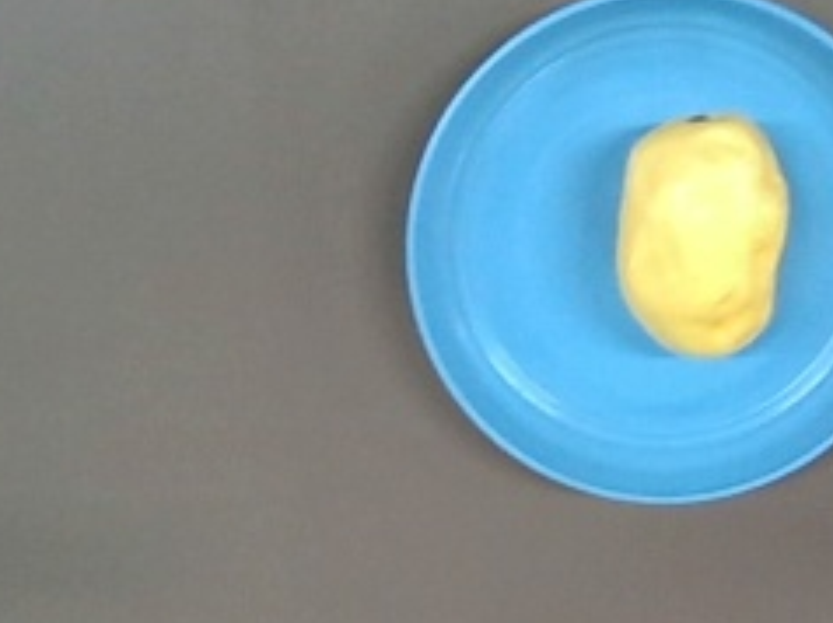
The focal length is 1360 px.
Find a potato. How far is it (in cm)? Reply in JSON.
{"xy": [698, 236], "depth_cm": 47.5}
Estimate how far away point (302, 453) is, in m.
0.556
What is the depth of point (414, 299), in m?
0.517
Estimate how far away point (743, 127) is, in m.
0.481
